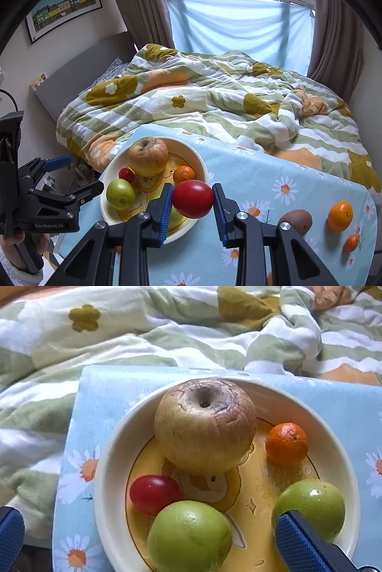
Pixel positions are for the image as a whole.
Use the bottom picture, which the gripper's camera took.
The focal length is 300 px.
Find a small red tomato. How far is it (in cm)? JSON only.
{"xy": [155, 494], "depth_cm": 19.7}
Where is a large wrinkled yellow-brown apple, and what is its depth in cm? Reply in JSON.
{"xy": [204, 424], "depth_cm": 18.3}
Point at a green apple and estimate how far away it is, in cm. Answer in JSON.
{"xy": [189, 541], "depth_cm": 15.4}
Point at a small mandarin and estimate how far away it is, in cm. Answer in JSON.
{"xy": [286, 443], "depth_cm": 21.5}
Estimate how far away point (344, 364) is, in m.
0.551
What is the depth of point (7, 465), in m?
0.421
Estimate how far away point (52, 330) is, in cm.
56.3
